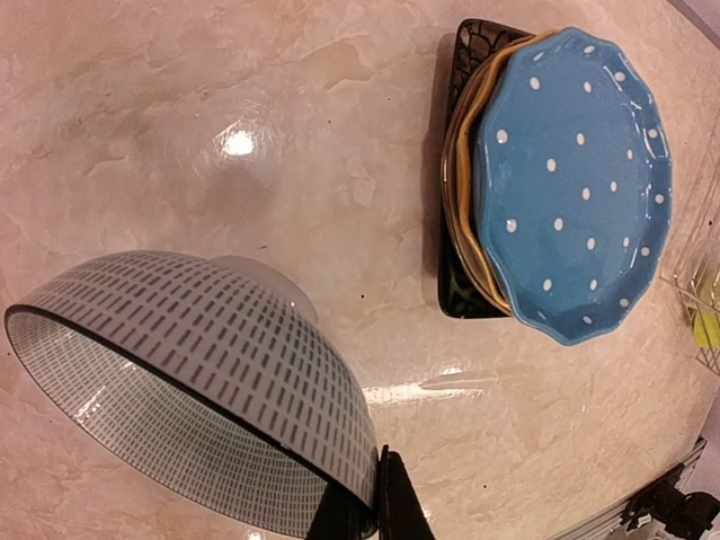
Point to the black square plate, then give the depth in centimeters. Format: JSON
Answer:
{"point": [456, 295], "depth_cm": 24.3}
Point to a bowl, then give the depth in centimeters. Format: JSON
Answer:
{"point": [193, 383], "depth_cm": 5.1}
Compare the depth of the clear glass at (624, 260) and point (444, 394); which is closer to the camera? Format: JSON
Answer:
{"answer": null}
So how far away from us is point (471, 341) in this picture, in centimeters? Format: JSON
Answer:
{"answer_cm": 28.7}
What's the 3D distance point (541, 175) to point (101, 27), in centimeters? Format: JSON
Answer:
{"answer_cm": 26.9}
